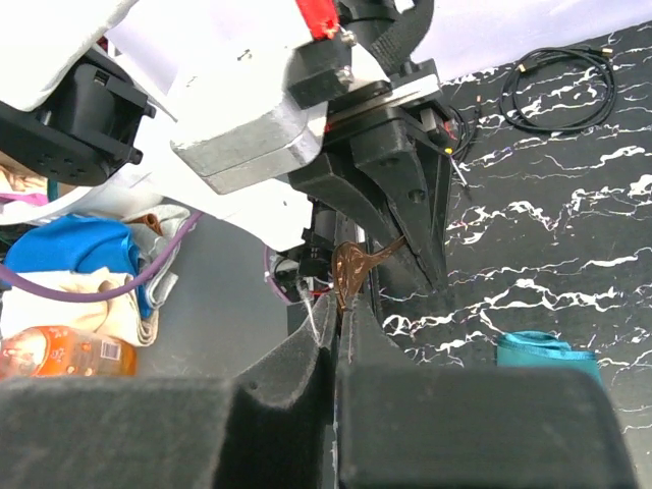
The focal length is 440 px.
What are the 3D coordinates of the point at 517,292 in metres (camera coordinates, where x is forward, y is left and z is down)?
(0.520, -0.234, 0.059)

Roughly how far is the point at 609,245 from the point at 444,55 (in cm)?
36.3

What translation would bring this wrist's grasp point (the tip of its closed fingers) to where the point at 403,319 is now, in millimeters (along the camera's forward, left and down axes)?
(413, -96, 77)

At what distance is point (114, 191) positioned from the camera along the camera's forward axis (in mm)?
692

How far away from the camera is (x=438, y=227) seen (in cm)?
24.7

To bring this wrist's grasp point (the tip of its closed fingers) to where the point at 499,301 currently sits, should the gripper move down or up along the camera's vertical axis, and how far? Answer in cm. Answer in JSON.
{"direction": "down", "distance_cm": 5.0}

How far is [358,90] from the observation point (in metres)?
0.167

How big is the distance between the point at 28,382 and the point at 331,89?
0.346 feet

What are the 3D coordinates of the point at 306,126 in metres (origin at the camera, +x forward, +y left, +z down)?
(0.128, 0.005, -0.034)

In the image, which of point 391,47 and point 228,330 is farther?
point 228,330

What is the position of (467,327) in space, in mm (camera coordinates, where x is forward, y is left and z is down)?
(527, -173, 102)

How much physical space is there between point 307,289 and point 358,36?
45.0 centimetres

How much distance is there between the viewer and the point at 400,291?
0.579 m

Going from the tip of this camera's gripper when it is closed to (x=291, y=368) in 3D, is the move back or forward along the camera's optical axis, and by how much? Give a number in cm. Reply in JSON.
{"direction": "back", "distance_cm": 6.7}

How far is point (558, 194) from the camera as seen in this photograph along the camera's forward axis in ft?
1.798

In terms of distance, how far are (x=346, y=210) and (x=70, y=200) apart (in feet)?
1.934

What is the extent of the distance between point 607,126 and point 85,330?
2.560ft

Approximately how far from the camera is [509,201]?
22.44 inches

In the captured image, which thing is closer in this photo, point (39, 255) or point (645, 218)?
point (645, 218)

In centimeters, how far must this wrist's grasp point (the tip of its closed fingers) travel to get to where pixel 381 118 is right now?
7.2

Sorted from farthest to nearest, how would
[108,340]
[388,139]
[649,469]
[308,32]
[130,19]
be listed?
[108,340] → [130,19] → [649,469] → [388,139] → [308,32]

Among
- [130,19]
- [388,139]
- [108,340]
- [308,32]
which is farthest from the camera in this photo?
[108,340]

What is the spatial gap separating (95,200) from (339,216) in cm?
38.7

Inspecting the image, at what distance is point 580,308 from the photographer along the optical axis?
48.5 centimetres

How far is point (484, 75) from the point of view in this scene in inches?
26.16

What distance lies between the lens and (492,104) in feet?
2.094

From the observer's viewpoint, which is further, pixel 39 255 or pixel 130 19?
pixel 39 255
